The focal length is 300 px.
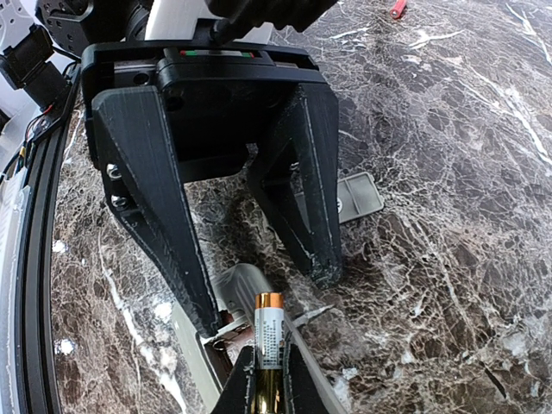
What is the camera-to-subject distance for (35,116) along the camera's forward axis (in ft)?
1.215

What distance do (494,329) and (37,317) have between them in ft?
0.941

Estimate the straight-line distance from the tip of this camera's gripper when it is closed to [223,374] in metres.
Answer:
0.025

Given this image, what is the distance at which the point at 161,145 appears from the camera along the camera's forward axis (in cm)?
7.9

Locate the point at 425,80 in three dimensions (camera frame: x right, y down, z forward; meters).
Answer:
(0.111, -0.090, 0.175)

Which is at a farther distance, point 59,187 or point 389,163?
point 59,187

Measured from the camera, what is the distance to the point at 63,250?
19.5 centimetres

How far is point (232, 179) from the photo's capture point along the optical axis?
17.7 centimetres

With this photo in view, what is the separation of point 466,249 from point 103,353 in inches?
7.92

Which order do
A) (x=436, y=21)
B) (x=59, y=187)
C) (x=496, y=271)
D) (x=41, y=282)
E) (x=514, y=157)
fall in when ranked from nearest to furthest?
1. (x=496, y=271)
2. (x=514, y=157)
3. (x=41, y=282)
4. (x=436, y=21)
5. (x=59, y=187)

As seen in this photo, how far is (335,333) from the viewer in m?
0.117

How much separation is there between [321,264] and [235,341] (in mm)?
48

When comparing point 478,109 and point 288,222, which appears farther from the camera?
point 478,109

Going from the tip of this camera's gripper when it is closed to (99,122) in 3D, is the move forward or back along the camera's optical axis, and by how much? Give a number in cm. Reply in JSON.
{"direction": "back", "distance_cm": 1.7}

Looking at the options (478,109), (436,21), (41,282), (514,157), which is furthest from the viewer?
(436,21)

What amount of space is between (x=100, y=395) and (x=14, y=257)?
0.183m

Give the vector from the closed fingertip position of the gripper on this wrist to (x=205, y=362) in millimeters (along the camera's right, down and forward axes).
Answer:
(-25, 9, 10)

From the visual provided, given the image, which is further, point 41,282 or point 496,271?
point 41,282

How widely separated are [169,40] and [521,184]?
18.2 centimetres

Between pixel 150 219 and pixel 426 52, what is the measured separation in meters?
0.233

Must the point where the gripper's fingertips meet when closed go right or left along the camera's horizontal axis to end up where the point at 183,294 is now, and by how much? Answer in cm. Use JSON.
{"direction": "left", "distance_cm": 2.6}

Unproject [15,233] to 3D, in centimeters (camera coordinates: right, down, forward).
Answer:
(-26.3, 2.6, 23.0)

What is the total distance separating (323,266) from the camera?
104 mm

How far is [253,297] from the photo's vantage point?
0.114 m

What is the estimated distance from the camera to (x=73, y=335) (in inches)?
6.01

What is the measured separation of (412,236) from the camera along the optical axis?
0.127 metres

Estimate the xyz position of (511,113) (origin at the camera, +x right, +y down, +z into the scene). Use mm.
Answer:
(159, -62, 141)
